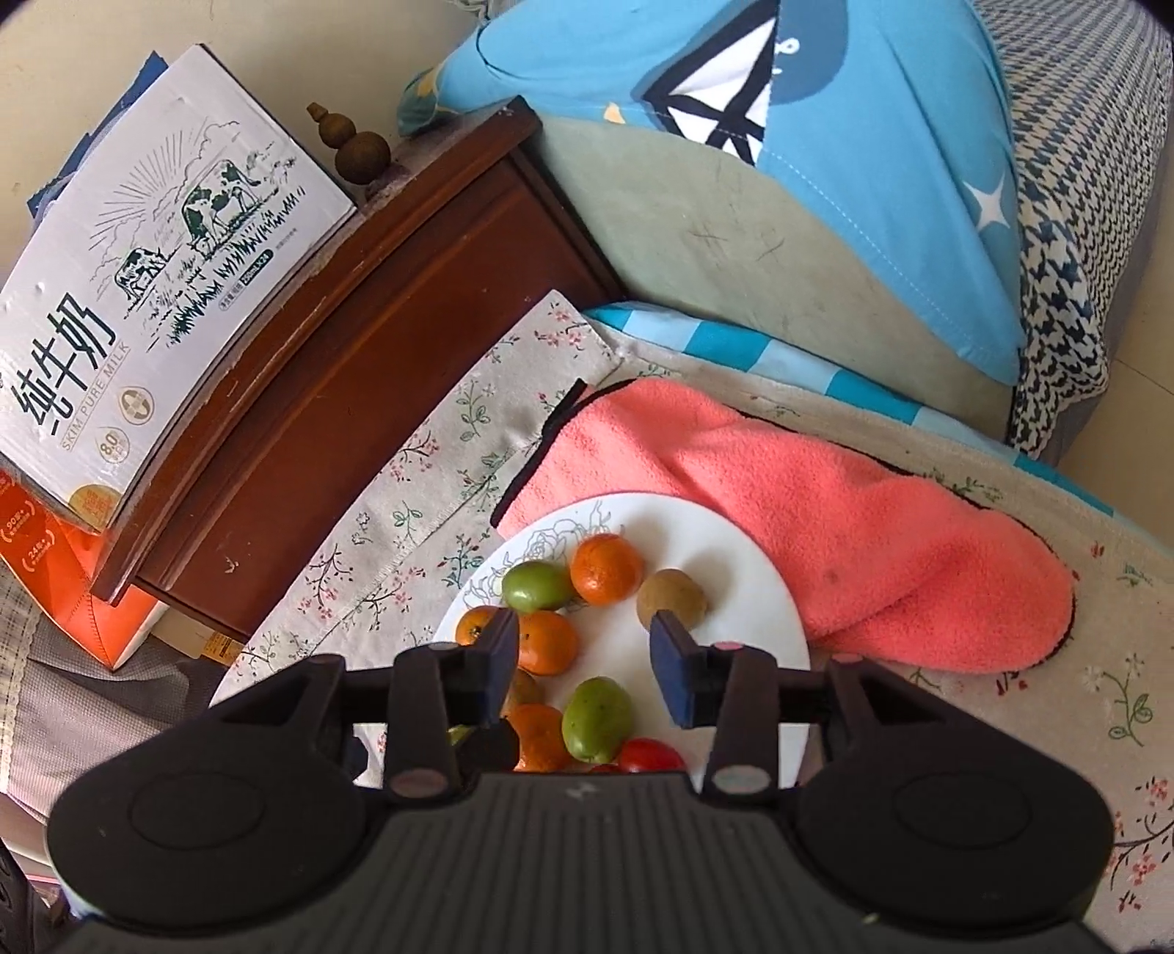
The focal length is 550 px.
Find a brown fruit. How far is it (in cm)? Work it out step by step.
Location: (674, 591)
Opposite edges: (636, 599), (706, 598)
Apparent size = √((706 - 636)² + (599 - 598)²) = 70 px
True size ≈ 2.8 cm
Distance from the camera = focal length × true size / apparent size = 550 × 2.8 / 70 = 22.0 cm
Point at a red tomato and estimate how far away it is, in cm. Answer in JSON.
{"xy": [642, 753], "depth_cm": 18.6}
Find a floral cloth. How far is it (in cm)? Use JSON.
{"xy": [393, 564], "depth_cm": 38.0}
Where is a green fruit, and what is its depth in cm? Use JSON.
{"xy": [596, 717], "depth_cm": 19.8}
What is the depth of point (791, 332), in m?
0.296
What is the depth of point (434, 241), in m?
0.338
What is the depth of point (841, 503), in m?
0.199
